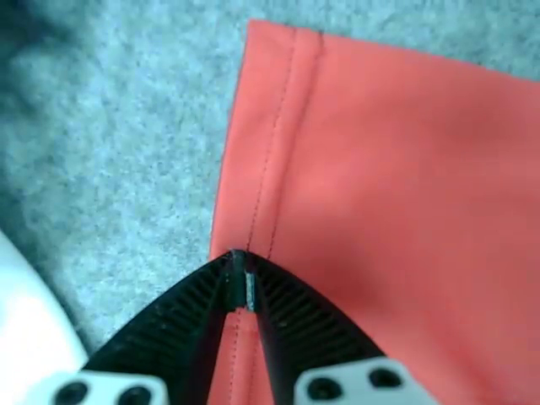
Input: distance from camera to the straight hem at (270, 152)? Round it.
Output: 11 centimeters.
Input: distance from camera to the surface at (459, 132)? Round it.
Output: 11 centimeters.
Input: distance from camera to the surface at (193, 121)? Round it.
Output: 11 centimeters.
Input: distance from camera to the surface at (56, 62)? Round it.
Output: 11 centimeters.
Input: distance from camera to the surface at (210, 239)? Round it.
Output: 12 centimeters.
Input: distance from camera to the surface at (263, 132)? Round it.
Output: 11 centimeters.
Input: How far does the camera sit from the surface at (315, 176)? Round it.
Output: 11 centimeters.
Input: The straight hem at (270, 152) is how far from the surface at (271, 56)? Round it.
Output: 3 centimeters.
